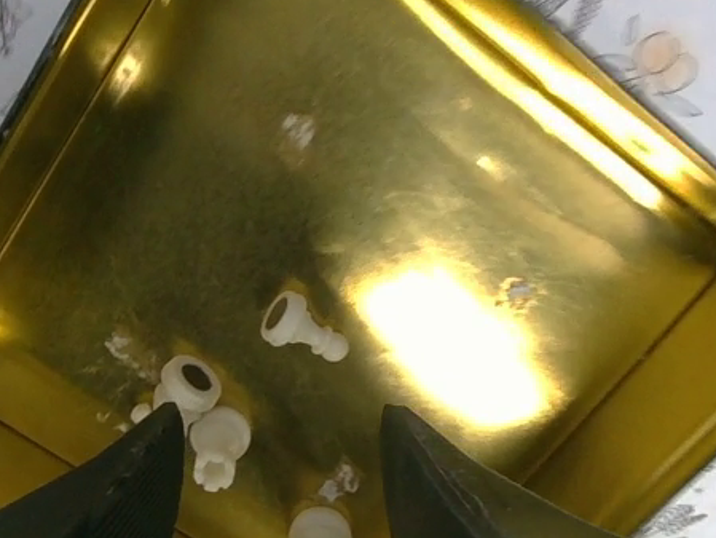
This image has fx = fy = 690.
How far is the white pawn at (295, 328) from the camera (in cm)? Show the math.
Real span: about 2.3 cm
Edge pixels: (271, 305), (327, 359)
Span in pixels = sqrt((327 - 271)^2 + (359 - 305)^2) = 78 px
Distance from the camera = focal length * real span / span in pixels = 690 * 2.3 / 78 = 20.3 cm
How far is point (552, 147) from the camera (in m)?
0.18
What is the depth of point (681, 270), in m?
0.19
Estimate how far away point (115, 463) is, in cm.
10.5
